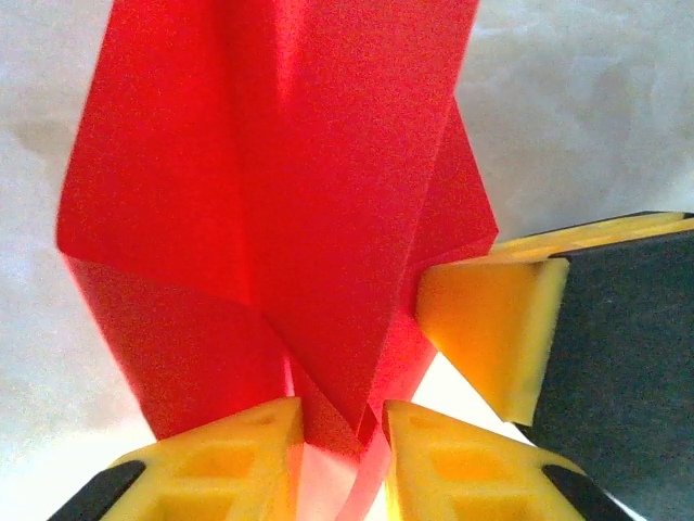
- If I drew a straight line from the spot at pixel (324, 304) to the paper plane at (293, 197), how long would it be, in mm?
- roughly 24 mm
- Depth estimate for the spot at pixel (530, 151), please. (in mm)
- roughly 129 mm
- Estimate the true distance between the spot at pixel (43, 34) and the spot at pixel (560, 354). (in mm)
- roughly 115 mm
